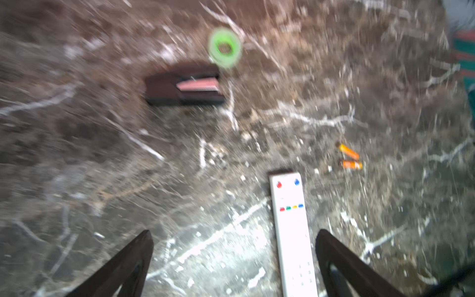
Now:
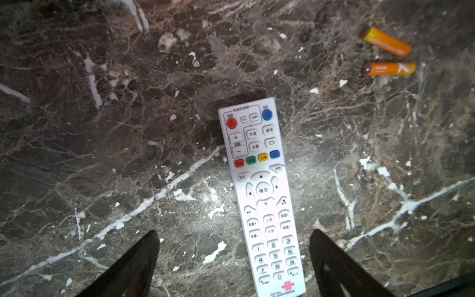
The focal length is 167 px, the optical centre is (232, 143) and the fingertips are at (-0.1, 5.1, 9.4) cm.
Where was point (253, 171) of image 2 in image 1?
[289, 215]
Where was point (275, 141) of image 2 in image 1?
[301, 197]
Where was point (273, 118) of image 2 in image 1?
[300, 184]
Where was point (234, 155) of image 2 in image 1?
[279, 204]
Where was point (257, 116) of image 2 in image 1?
[291, 182]
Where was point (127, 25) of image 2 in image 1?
[227, 125]
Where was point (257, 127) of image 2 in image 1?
[291, 188]
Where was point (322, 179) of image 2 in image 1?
[322, 224]
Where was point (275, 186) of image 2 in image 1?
[301, 226]
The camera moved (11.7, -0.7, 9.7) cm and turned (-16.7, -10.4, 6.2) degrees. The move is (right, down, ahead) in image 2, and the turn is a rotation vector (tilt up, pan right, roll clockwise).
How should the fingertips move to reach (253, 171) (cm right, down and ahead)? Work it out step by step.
In image 1: (289, 215)
Lens distortion: small
Without the rotation = (289, 215) rotated by (16.7, 10.4, -6.2) degrees = (325, 158)
Shift in x = 325 − 253 = 72 px
Pixels from centre = 325 − 232 = 93 px
Depth = (focal length × move right − pixels from centre × move ahead) / shift = (167 × 11.7 − 93 × 9.7) / 72 = (1953.9 − 902.1) / 72 = 1051.8 / 72 = 14.6 cm
Right of the camera ≈ 1.8 cm
Down from the camera ≈ 2.3 cm
From the fingertips = (right, down, depth) − fingertips = (1.8, 2.3, 14.6) − (-0.1, 5.1, 9.4) = (1.9, -2.8, 5.2) cm
Between the fingers? no
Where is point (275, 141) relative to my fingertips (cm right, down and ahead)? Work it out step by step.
In image 1: (301, 197)
Lens distortion: small
Without the rotation = (301, 197) rotated by (16.7, 10.4, -6.2) degrees = (339, 139)
Shift in x = 339 − 275 = 64 px
Pixels from centre = 339 − 232 = 107 px
Depth = (focal length × move right − pixels from centre × move ahead) / shift = (167 × 11.7 − 107 × 9.7) / 64 = (1953.9 − 1037.9) / 64 = 916 / 64 = 14.3 cm
Right of the camera = (x − centre x) × depth / focal length = (275 − 232) × 14.3 / 167 = 3.7 cm
Down from the camera = (y − centre y) × depth / focal length = (141 − 143) × 14.3 / 167 = -0.2 cm
From the fingertips = (right, down, depth) − fingertips = (3.7, -0.2, 14.3) − (-0.1, 5.1, 9.4) = (3.8, -5.3, 4.9) cm
Between the fingers? no
